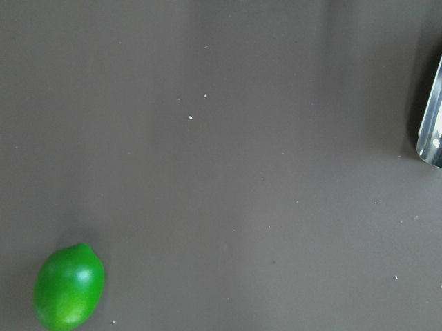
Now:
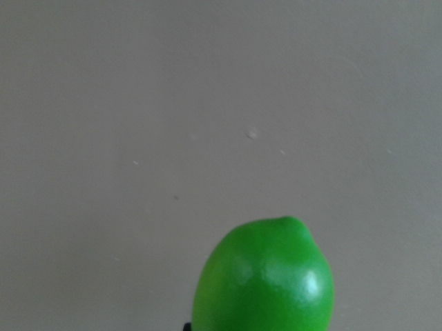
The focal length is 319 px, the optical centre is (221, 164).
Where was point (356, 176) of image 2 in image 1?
[60, 160]
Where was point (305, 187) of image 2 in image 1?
[31, 169]
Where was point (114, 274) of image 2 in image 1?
out of view
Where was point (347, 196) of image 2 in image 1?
[56, 173]
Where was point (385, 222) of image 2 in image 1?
[81, 189]
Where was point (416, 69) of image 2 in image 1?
[88, 93]
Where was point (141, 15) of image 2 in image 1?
out of view
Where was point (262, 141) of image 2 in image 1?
[3, 141]
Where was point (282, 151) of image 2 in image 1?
[15, 147]
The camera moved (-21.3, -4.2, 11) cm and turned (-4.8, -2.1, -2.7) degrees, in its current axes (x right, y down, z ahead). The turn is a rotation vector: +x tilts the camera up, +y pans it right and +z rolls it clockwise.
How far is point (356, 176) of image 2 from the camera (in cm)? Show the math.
Same point in image 1: (60, 160)
Lens distortion: small
Without the rotation = (60, 160) rotated by (4.8, 2.1, 2.7) degrees = (75, 126)
Disparity in x = 75 - 356 = -281 px
Pixels from centre = 75 - 221 = -146 px
Depth = (focal length * move right - pixels from centre * move ahead) / disparity = (319 * (-21.3) - (-146) * 11) / (-281) = (-6794.7 - (-1606)) / (-281) = -5188.7 / (-281) = 18.5 cm
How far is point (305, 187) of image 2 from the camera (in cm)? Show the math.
Same point in image 1: (31, 169)
Lens distortion: small
Without the rotation = (31, 169) rotated by (4.8, 2.1, 2.7) degrees = (47, 134)
Disparity in x = 47 - 305 = -258 px
Pixels from centre = 47 - 221 = -174 px
Depth = (focal length * move right - pixels from centre * move ahead) / disparity = (319 * (-21.3) - (-174) * 11) / (-258) = (-6794.7 - (-1914)) / (-258) = -4880.7 / (-258) = 18.9 cm
